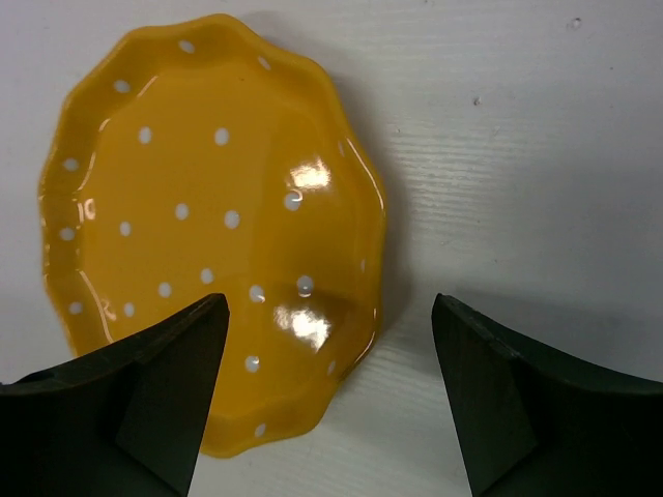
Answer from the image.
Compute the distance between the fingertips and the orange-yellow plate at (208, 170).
About 87 millimeters
